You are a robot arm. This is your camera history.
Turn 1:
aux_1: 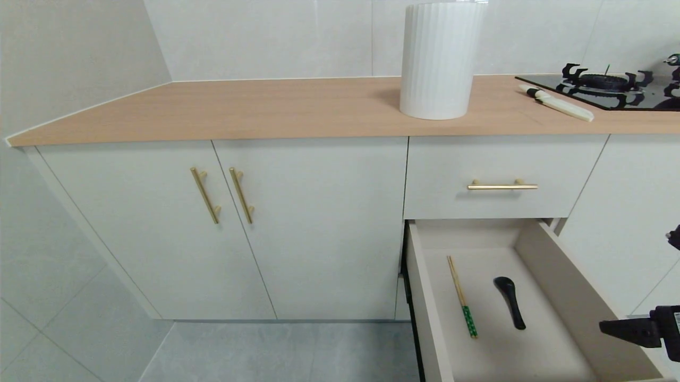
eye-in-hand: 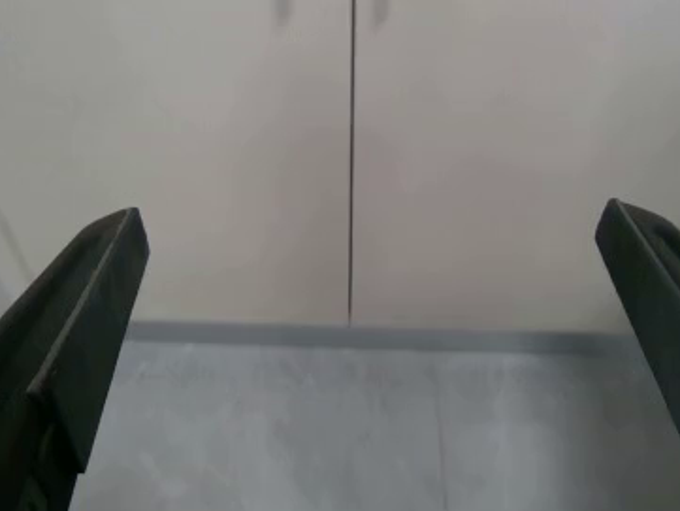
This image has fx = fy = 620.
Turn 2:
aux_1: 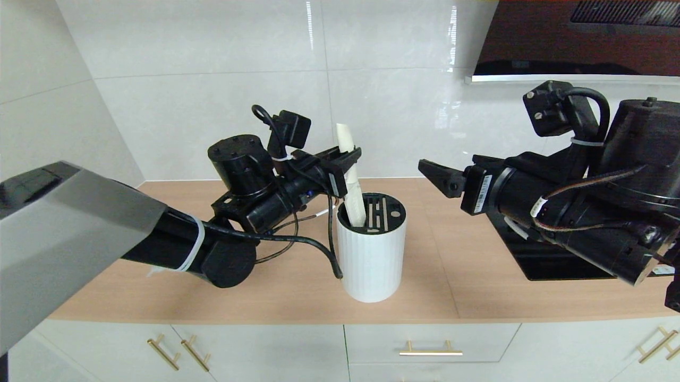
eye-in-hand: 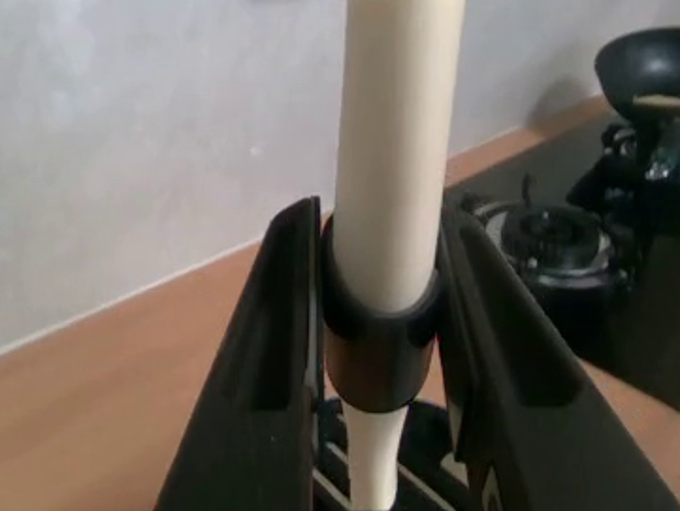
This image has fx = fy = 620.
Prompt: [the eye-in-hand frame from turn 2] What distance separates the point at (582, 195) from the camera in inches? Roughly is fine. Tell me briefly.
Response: About 30 inches.

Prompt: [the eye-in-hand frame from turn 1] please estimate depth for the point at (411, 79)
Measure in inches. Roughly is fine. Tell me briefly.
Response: 22 inches from the camera.

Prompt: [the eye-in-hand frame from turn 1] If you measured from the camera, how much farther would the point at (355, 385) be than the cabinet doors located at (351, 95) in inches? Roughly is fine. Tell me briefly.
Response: Approximately 12 inches.

